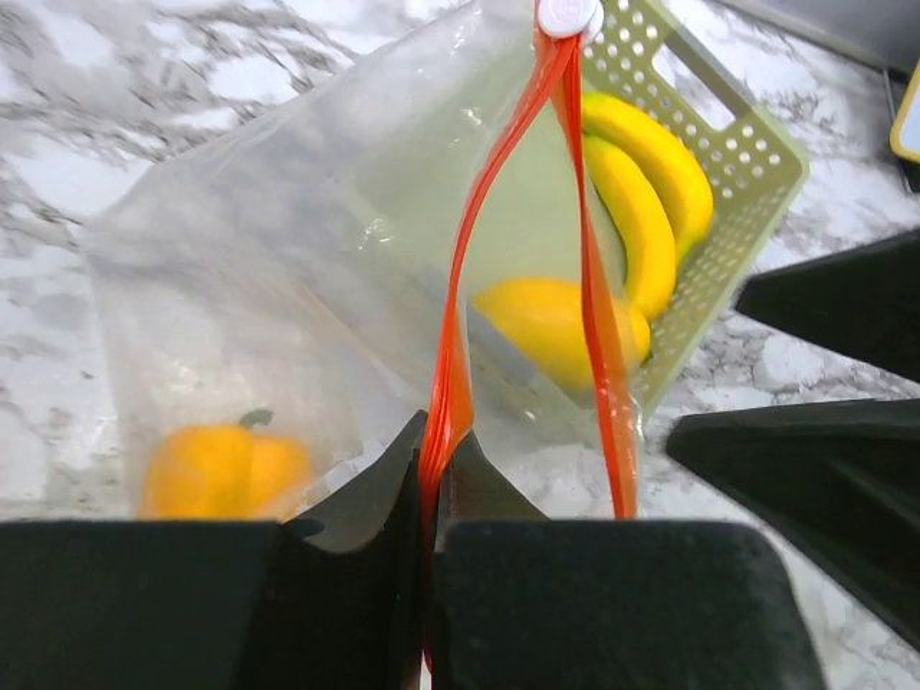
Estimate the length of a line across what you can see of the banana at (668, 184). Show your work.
Actual size ≈ 13.7 cm
Edges: (604, 93), (705, 236)
Size in the image = √((705 - 604)² + (236 - 93)²) = 175 px
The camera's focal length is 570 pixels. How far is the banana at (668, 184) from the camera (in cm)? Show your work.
Depth = focal length · actual size / size in the image = 570 · 13.7 / 175 = 44.6 cm
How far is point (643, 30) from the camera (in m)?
0.421
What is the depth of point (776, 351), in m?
0.463
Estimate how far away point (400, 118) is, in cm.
40.5
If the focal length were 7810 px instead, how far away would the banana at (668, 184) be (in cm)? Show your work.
Depth = focal length · actual size / size in the image = 7810 · 13.7 / 175 = 611.4 cm
